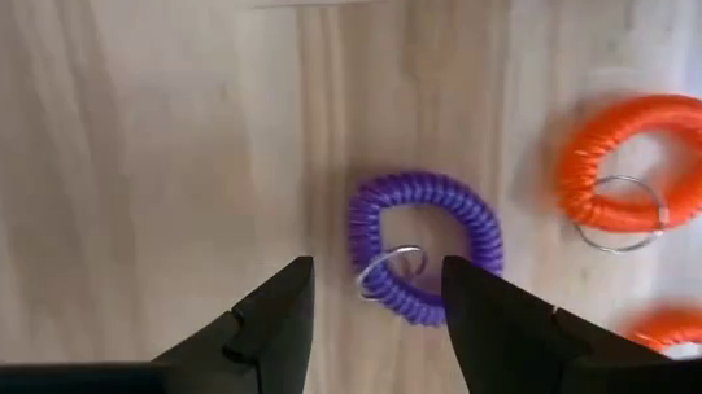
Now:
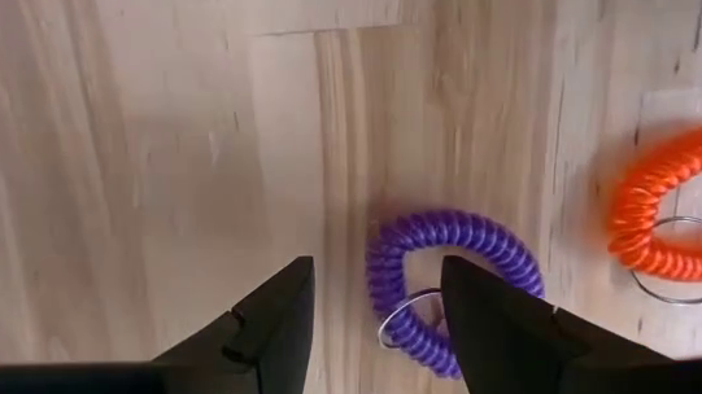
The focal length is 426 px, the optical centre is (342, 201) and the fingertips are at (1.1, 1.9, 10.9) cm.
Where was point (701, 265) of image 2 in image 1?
[633, 217]
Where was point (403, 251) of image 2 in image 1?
[380, 208]
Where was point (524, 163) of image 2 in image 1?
[485, 130]
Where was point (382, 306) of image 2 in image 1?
[360, 260]
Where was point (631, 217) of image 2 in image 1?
[575, 175]
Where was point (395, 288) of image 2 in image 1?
[372, 243]
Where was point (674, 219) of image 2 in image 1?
[610, 178]
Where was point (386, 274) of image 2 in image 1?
[363, 229]
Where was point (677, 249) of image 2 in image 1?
[613, 204]
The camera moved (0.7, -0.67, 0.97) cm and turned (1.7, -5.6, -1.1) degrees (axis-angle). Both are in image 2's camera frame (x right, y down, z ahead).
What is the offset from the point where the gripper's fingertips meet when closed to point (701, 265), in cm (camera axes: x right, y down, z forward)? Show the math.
In image 1: (633, 217)
Lens distortion: small
Corrected for the turn = (633, 217) rotated by (-1.7, 5.6, 1.1) degrees = (699, 238)
Shift in y = 238 - 265 = -27 px
Pixels from centre = 238 - 201 = 37 px
Depth = (focal length * move down - pixels from centre * move ahead) / shift = (426 * (-0.67) - 37 * 0.97) / (-27) = (-285.42 - 35.89) / (-27) = -321.31 / (-27) = 11.9 cm
Right of the camera: about 10.2 cm
Down from the camera: about 1.8 cm
From the fingertips = (right, down, depth) - fingertips = (10.2, 1.8, 11.9) - (1.1, 1.9, 10.9) = (9.1, -0.1, 1.0) cm
Between the fingers? no
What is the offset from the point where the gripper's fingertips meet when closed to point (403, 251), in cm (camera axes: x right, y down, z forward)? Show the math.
In image 1: (380, 208)
Lens distortion: small
Corrected for the turn = (380, 208) rotated by (-1.7, 5.6, 1.1) degrees = (422, 222)
Shift in y = 222 - 251 = -29 px
Pixels from centre = 222 - 201 = 21 px
Depth = (focal length * move down - pixels from centre * move ahead) / shift = (426 * (-0.67) - 21 * 0.97) / (-29) = (-285.42 - 20.37) / (-29) = -305.79 / (-29) = 10.5 cm
Right of the camera = (x - centre x) * depth / focal length = (403 - 342) * 10.5 / 426 = 1.5 cm
Down from the camera = (y - centre y) * depth / focal length = (251 - 201) * 10.5 / 426 = 1.2 cm
From the fingertips = (right, down, depth) - fingertips = (1.5, 1.2, 10.5) - (1.1, 1.9, 10.9) = (0.4, -0.7, -0.4) cm
Between the fingers? yes
